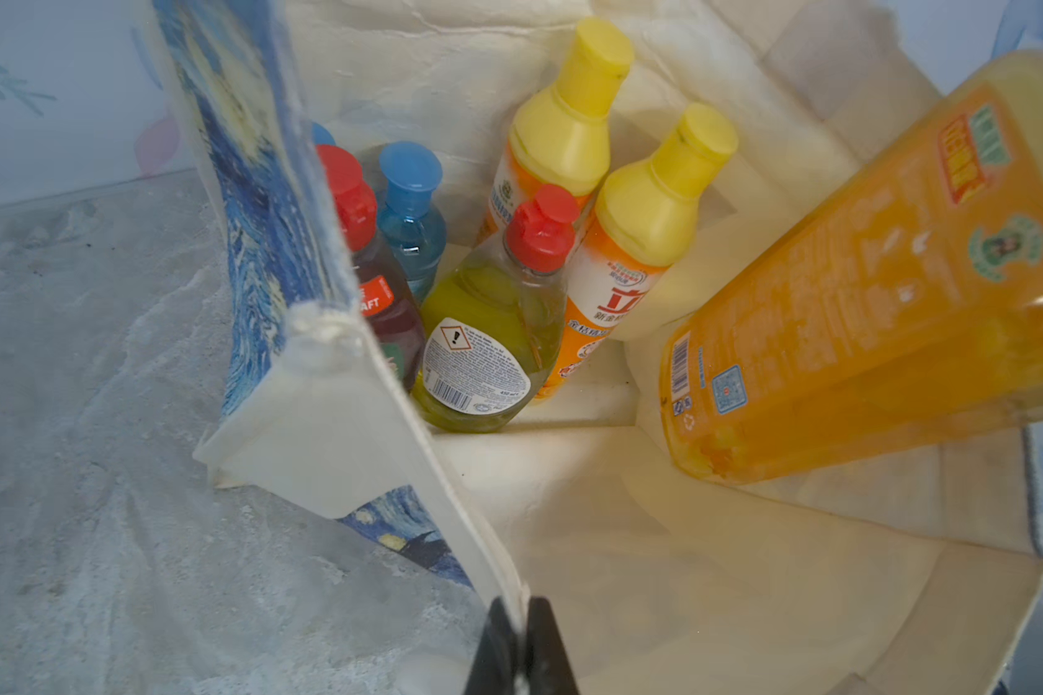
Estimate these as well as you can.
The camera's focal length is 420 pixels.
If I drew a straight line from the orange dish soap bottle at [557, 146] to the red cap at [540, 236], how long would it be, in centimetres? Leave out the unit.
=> 4.9
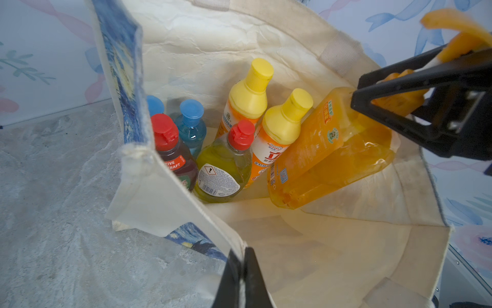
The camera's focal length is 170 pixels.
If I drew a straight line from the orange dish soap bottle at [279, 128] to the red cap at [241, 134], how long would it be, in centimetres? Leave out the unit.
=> 5.4
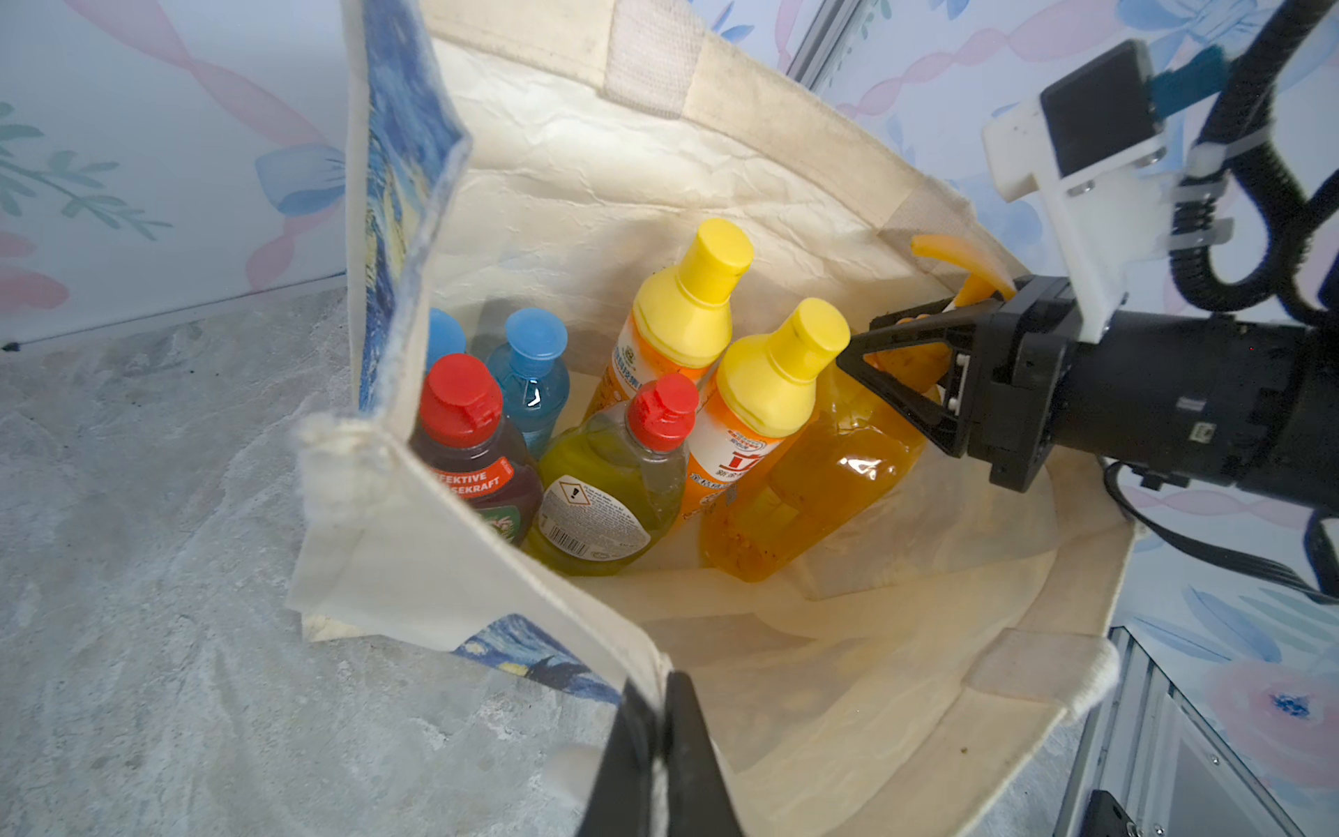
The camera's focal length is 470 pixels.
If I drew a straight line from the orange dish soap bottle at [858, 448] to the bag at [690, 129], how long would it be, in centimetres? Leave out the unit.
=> 17.6
